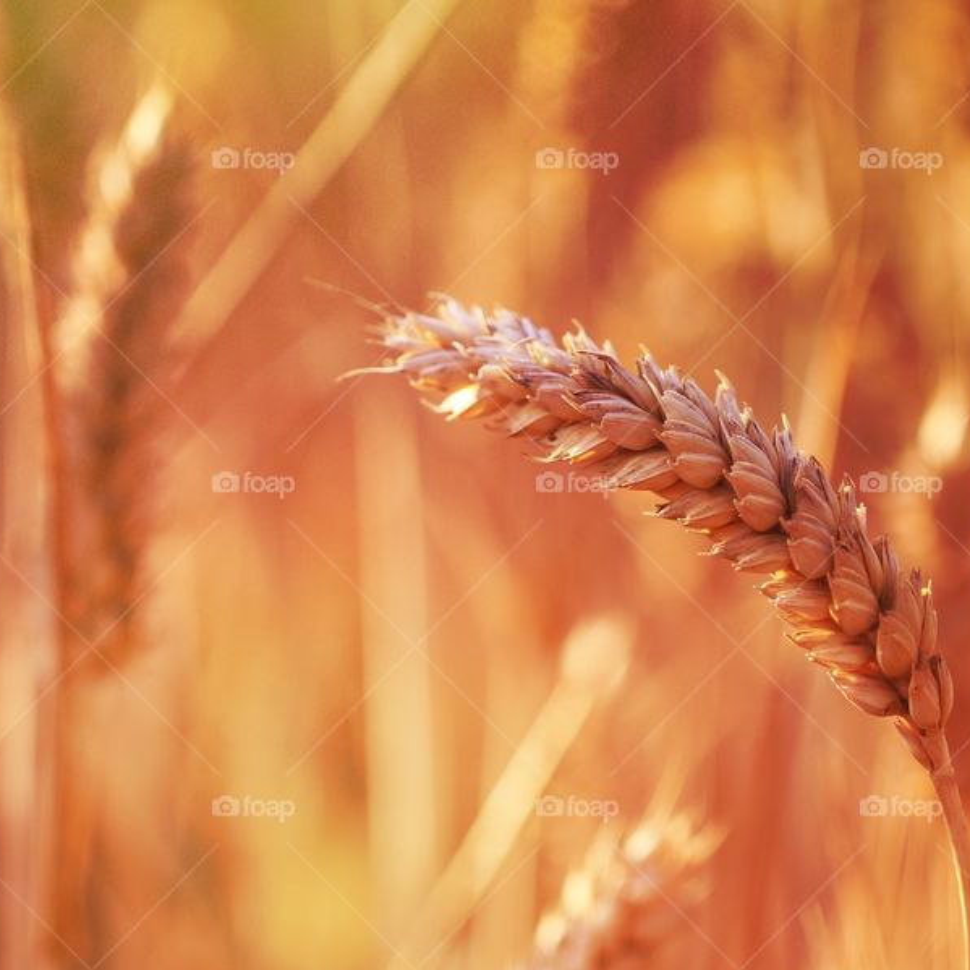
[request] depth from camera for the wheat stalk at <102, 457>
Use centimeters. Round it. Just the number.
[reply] 25
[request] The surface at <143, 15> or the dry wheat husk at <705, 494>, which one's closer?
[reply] dry wheat husk at <705, 494>
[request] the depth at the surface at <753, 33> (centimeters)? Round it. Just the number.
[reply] 27
